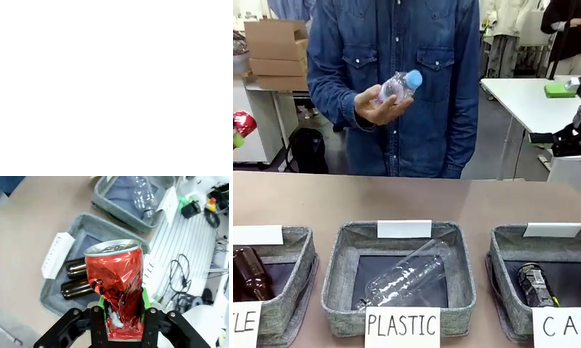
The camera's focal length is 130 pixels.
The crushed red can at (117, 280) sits 4.2 inches from the camera.
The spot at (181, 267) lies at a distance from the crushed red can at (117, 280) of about 25.0 inches.
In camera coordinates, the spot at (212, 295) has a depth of 26.9 inches.
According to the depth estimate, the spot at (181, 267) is 25.0 inches from the camera.
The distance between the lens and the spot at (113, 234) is 15.5 inches.
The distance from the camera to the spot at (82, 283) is 14.1 inches.
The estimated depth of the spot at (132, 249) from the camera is 4.2 inches.
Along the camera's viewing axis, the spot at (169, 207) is 15.8 inches out.
